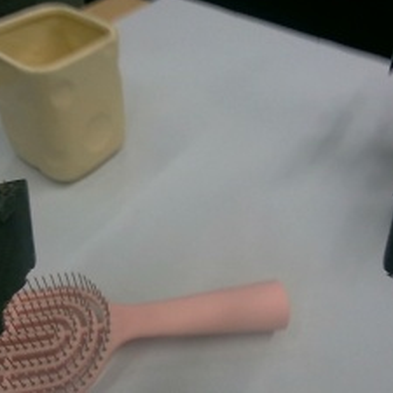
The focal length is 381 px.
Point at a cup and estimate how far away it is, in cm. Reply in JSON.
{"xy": [53, 93], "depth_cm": 25.0}
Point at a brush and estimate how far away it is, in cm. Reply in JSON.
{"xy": [189, 313], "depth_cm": 22.4}
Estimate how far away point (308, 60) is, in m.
0.48
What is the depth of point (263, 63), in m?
0.47
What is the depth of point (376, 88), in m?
0.44
